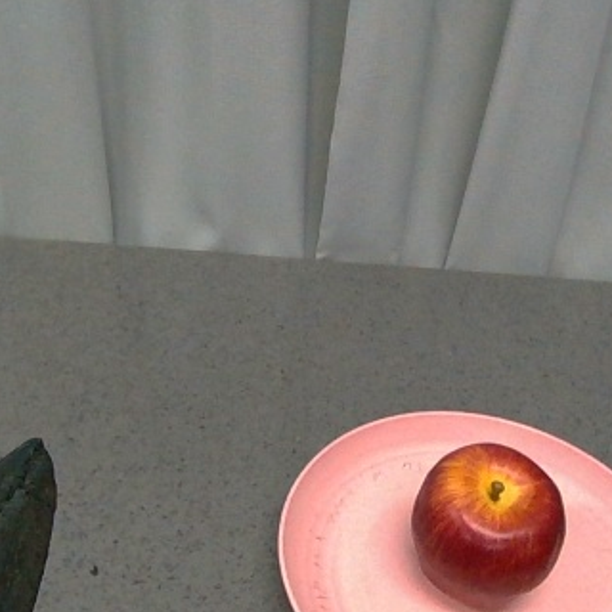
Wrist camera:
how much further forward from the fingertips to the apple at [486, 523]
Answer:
About 20 centimeters.
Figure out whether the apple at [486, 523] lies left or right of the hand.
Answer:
Right.
